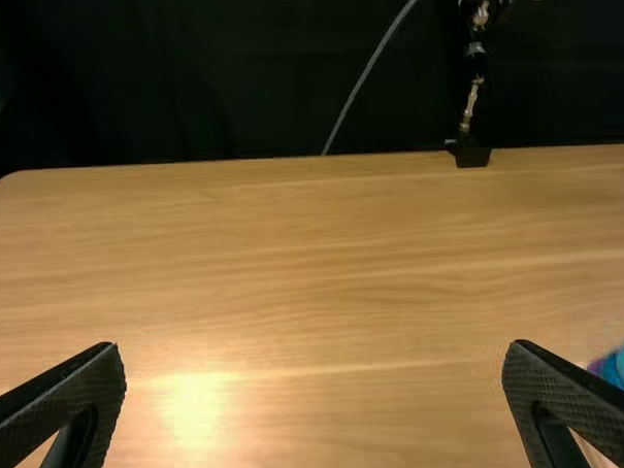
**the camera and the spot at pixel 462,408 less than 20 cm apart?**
Nope.

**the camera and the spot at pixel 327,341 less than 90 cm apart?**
Yep.

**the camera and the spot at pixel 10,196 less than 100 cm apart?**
Yep.

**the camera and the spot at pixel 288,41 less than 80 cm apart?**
Yep.

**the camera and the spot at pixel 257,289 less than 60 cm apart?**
Yep.

